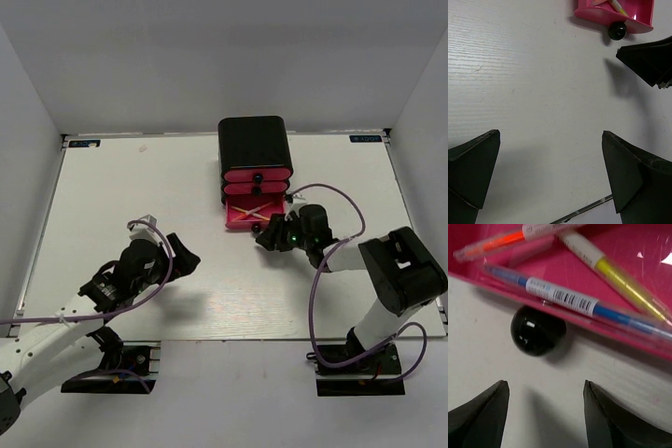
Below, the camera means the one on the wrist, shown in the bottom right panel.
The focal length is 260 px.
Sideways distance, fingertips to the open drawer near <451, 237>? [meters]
Just about 0.062m left.
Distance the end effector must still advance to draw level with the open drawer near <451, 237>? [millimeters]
Approximately 83mm.
